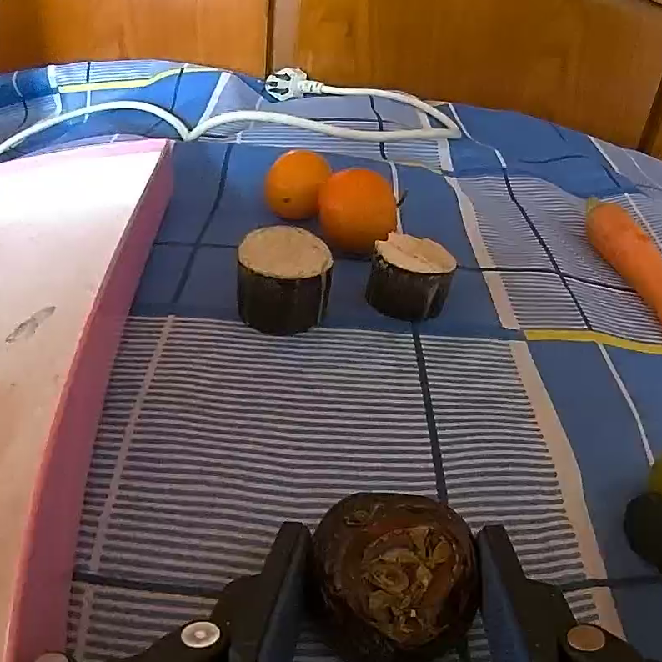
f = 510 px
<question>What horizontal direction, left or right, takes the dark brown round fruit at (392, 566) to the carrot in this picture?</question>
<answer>right</answer>
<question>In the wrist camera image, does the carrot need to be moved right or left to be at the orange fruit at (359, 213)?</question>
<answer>left</answer>
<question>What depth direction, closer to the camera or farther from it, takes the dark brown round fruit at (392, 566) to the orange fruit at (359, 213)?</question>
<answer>farther</answer>
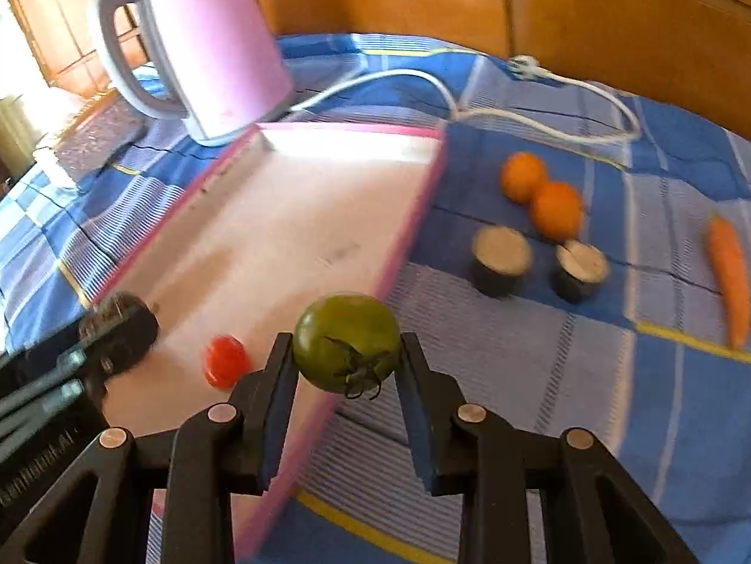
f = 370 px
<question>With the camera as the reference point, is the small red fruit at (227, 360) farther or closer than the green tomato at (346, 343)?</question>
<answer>farther</answer>
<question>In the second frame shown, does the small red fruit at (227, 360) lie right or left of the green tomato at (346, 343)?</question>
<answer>left</answer>
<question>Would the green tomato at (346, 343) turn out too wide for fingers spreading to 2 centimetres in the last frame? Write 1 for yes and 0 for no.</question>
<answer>1</answer>
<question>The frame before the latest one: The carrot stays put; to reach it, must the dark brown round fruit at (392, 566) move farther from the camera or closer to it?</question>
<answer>farther</answer>
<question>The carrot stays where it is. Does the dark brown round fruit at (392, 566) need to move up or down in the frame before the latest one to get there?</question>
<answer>up</answer>
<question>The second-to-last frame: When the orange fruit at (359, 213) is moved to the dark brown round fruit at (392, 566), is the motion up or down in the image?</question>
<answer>down</answer>
